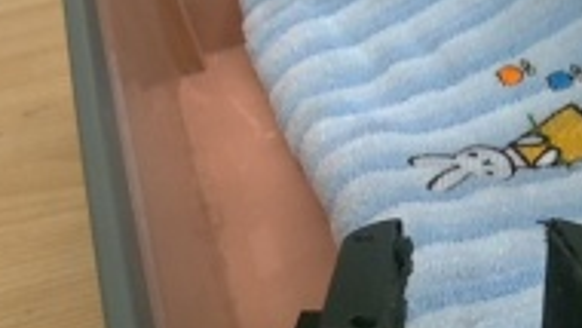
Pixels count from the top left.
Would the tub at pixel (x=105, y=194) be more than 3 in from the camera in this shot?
Yes
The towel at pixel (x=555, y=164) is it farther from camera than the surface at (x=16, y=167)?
No
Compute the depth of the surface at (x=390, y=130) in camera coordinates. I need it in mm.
207 mm
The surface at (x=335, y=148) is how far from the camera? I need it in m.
0.206 m
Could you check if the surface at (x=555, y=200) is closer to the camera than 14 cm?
No
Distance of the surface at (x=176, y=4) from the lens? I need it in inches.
10.3 in
